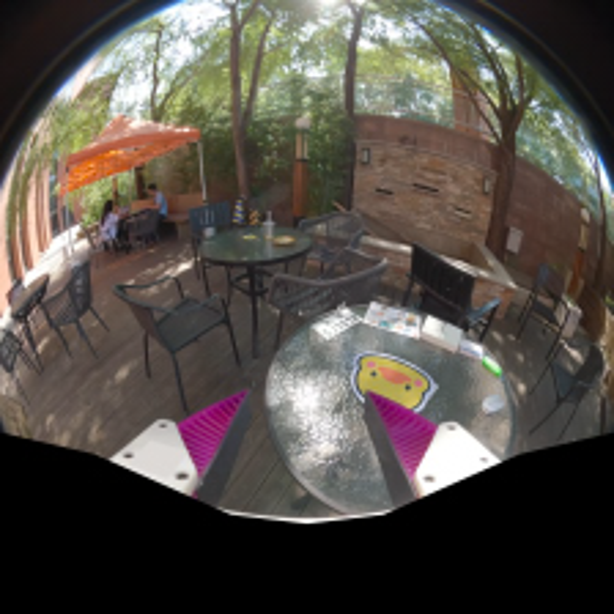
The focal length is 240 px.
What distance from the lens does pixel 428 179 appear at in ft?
10.70

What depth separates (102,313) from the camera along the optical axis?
77.70 inches

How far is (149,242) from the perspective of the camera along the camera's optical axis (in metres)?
3.98

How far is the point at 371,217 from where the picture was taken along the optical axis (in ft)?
13.22

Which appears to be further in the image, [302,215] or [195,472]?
[302,215]

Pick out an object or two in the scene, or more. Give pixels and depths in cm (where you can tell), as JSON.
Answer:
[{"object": "flat colourful mat", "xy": [401, 374], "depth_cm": 62.8}, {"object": "dark chair", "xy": [439, 278], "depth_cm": 118.9}, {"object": "orange umbrella", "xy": [132, 143]}, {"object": "brick wall", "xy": [418, 176], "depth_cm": 333.0}, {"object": "round frosted-glass table", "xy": [297, 412]}, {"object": "round metal table", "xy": [253, 248], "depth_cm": 146.1}]

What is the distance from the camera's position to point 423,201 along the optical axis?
3.50 meters

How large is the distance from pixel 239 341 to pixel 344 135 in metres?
3.54

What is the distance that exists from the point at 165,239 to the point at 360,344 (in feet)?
15.30

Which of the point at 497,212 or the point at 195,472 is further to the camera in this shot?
the point at 497,212

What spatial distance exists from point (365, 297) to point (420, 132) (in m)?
3.80

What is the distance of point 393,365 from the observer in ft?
2.15

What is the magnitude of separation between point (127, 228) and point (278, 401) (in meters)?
4.72

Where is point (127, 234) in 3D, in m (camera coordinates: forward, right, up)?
(3.577, -3.570, 1.425)

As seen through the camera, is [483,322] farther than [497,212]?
No

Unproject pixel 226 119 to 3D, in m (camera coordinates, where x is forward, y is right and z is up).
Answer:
(3.169, -1.489, 3.426)

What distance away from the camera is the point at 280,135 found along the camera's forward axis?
11.181ft

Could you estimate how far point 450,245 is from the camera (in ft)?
11.25
